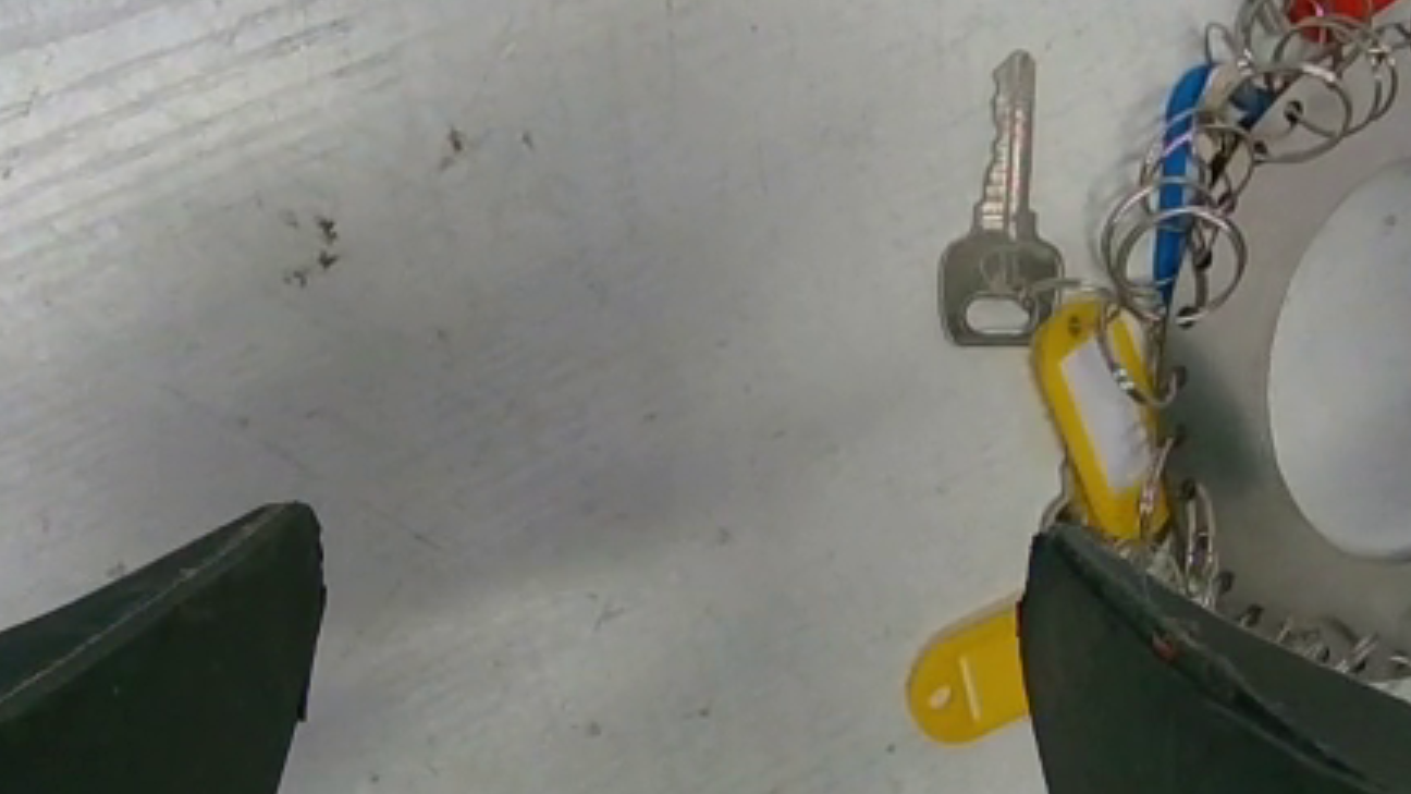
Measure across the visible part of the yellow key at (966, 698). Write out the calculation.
Physical size ≈ 2.3 cm
Edges: (960, 627), (971, 741)
Size in pixels = √((971 - 960)² + (741 - 627)²) = 115 px
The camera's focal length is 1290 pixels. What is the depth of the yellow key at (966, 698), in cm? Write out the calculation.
Distance from the camera = focal length × physical size / size in pixels = 1290 × 2.3 / 115 = 25.8 cm
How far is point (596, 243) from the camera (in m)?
0.209
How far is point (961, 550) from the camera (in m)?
0.241
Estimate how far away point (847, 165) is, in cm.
22.2
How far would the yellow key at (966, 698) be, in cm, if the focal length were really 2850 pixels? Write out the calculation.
Distance from the camera = focal length × physical size / size in pixels = 2850 × 2.3 / 115 = 57.0 cm
